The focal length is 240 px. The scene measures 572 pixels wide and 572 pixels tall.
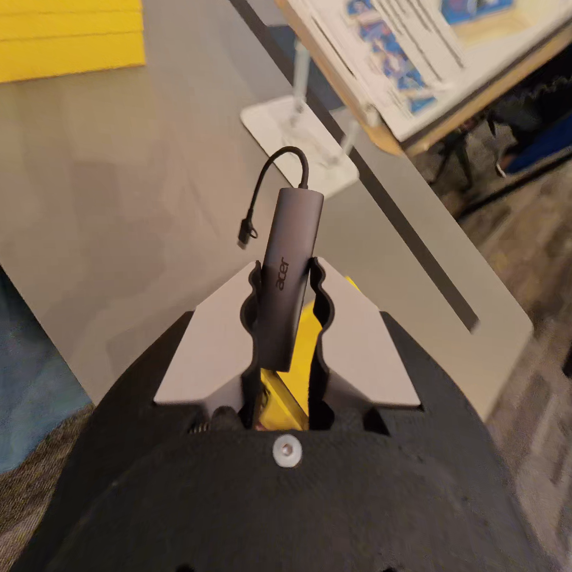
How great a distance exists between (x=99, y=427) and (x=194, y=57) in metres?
0.636

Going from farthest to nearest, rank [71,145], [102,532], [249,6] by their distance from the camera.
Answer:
[249,6], [71,145], [102,532]

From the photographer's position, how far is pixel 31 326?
0.313m

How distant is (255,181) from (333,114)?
28.7cm

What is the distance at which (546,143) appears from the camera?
1354 millimetres

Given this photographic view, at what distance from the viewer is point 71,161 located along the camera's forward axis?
0.336 metres

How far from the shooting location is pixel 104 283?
0.309 m

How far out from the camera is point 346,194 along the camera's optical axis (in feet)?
1.613

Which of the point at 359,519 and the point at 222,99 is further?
the point at 222,99

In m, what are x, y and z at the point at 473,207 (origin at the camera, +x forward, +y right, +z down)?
(1.718, 1.344, -0.564)

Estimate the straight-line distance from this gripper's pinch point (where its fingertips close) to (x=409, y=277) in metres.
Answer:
0.416

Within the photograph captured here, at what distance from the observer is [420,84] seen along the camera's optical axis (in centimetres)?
29.2

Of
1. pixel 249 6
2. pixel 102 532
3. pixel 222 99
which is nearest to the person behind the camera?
pixel 102 532

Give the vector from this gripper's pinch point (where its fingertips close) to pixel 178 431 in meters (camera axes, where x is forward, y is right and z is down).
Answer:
(-0.097, -0.025, 0.049)

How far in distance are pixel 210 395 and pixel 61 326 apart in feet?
1.079

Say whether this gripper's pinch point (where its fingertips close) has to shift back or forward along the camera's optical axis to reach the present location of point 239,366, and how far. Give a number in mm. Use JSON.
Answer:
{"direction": "back", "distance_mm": 81}

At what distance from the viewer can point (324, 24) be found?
0.306 m

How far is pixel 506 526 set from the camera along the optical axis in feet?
0.140

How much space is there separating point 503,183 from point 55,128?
9.567 ft

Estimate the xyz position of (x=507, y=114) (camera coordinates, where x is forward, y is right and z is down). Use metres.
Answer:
(1.211, 1.117, -0.863)

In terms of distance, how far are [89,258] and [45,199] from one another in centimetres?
9.7

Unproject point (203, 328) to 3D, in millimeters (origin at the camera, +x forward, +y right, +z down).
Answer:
(85, -29, 15)

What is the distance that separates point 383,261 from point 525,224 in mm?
2448

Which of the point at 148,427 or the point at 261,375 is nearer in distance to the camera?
the point at 148,427

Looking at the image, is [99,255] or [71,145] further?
[71,145]

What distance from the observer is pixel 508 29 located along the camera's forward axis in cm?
26.0

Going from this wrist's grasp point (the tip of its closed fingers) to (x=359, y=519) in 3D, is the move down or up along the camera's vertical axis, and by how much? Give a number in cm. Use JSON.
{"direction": "down", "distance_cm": 5.5}
